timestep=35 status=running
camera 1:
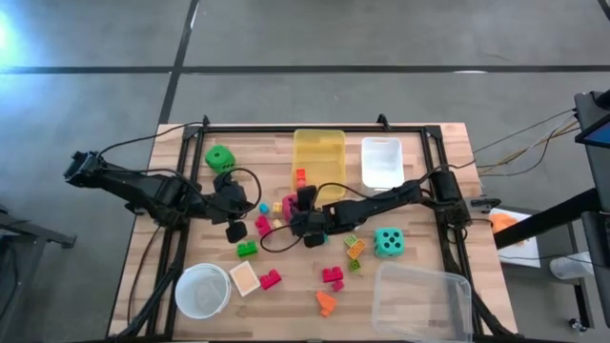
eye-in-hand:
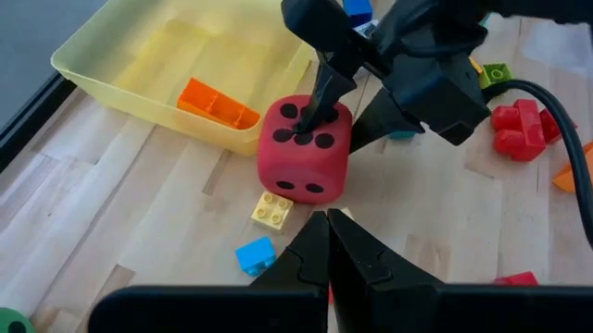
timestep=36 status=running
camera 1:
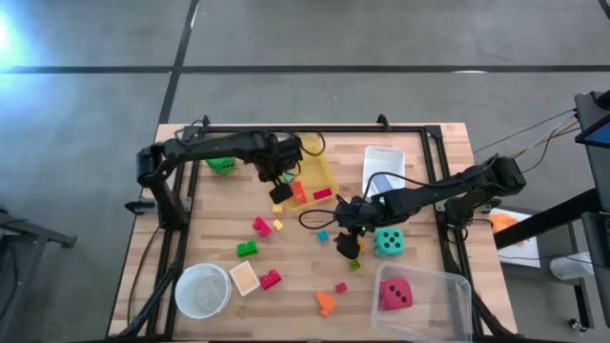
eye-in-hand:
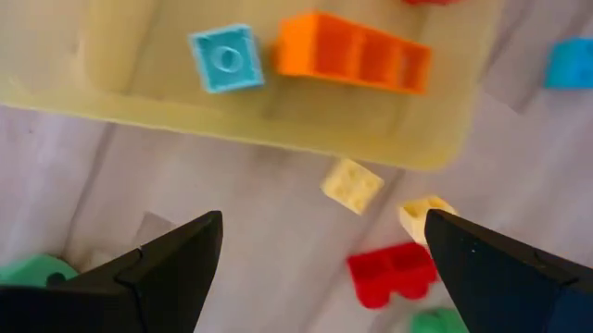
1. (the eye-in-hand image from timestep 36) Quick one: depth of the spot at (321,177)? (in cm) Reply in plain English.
The estimated depth of the spot at (321,177) from the camera is 23.7 centimetres.
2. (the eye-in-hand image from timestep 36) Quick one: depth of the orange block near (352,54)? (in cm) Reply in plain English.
From the look of it, the orange block near (352,54) is 17.1 centimetres from the camera.
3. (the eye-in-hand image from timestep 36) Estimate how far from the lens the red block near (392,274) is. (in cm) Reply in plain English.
The red block near (392,274) has a depth from the camera of 22.4 centimetres.
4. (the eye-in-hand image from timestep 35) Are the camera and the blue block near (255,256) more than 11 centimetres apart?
Yep
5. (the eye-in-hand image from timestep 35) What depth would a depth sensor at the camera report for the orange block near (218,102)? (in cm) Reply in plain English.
The orange block near (218,102) has a depth from the camera of 31.8 centimetres.
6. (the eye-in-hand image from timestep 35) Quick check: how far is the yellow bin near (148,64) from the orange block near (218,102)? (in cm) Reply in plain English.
Straight-line distance, the yellow bin near (148,64) to the orange block near (218,102): 16.7 centimetres.
